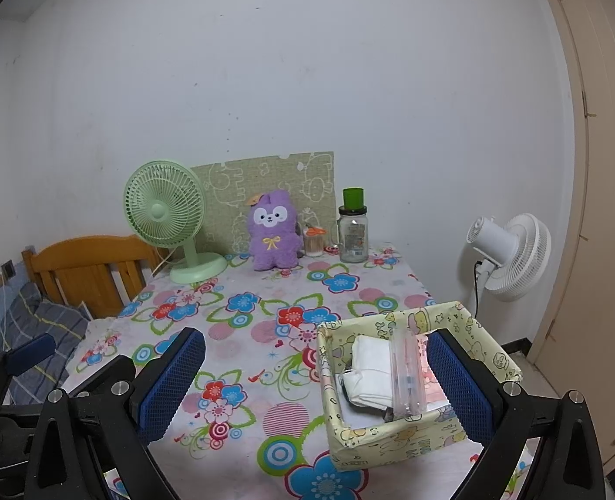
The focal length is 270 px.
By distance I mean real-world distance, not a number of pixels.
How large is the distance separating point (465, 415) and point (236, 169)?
773 mm

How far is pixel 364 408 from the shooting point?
279mm

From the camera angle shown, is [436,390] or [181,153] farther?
[181,153]

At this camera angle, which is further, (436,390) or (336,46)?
(336,46)

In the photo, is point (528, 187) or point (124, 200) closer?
point (124, 200)

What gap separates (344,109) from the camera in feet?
2.22

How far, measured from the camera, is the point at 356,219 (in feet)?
2.12

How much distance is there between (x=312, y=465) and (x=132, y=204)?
0.63 m

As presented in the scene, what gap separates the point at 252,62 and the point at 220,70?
0.09 meters

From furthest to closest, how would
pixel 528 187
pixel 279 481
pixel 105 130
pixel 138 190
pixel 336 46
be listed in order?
1. pixel 528 187
2. pixel 105 130
3. pixel 336 46
4. pixel 138 190
5. pixel 279 481

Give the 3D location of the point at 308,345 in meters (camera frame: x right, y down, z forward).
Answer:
(0.002, 0.153, 0.411)

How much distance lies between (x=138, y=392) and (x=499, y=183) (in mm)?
1028

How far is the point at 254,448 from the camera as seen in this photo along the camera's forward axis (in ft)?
0.80

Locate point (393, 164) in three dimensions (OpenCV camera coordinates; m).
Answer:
(0.252, -0.252, 0.732)

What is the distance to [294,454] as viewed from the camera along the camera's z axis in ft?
0.77

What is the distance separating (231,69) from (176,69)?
0.18 metres

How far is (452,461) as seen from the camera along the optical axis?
0.19 m

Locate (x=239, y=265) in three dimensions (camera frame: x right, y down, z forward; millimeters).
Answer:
(-190, 44, 731)

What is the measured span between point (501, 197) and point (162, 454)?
3.646ft

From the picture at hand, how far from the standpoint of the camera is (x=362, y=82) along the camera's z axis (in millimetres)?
645

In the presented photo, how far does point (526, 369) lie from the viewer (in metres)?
0.94

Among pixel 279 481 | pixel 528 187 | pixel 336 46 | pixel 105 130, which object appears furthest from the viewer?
pixel 528 187

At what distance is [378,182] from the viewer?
29.64 inches
